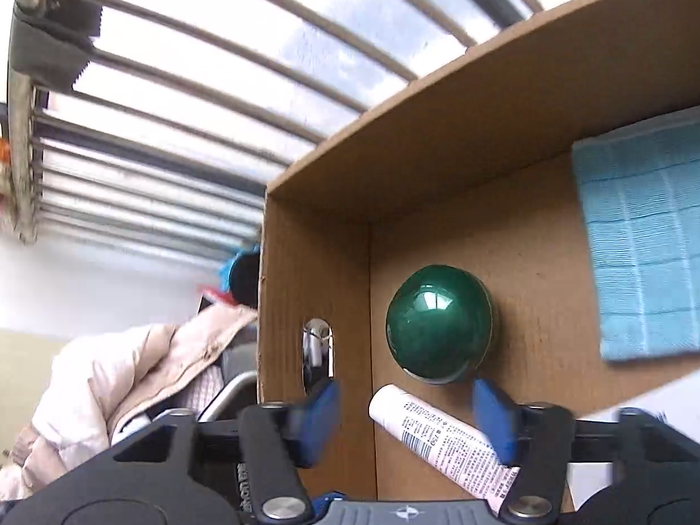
For a two-finger grasp, how wide is the ball (cm)? Roughly is fine.
The real-world width of the ball is close to 7 cm.
Looking at this photo, what's the depth of the cream padded jacket (cm)? Roughly is fine.
The depth at the cream padded jacket is 52 cm.
Distance of the cloth from the lens (cm)? Roughly is fine.
The cloth has a depth from the camera of 18 cm.
Please tell me the depth of the ball as seen from the camera. (Unit: cm) Roughly is fine.
The distance between the lens and the ball is 24 cm.
